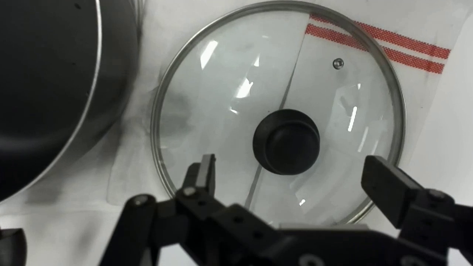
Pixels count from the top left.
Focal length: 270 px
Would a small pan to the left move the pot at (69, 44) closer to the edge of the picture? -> no
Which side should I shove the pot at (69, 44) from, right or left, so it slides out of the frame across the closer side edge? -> right
